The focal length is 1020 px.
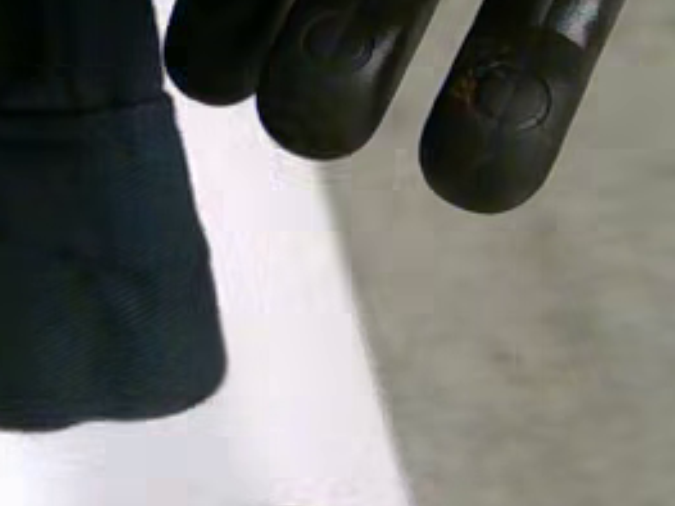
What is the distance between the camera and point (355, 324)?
827mm

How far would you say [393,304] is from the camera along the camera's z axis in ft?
2.724

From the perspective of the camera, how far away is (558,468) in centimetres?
79.6

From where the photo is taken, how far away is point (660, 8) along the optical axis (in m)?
0.727

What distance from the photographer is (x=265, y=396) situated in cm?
66.2

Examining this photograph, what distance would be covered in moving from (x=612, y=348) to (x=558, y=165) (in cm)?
13.6

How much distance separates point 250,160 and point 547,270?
23.6cm

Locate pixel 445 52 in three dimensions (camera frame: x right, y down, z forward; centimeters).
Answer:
(8.1, -15.4, 78.7)

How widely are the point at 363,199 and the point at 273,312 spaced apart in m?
0.166

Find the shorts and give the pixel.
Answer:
(55,268)

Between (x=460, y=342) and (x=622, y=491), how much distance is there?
15.3 cm

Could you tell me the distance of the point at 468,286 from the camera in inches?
31.70

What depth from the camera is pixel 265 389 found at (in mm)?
664

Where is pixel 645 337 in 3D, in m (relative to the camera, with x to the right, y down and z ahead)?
(0.214, 0.058, 0.761)

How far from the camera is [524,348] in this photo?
2.608 ft
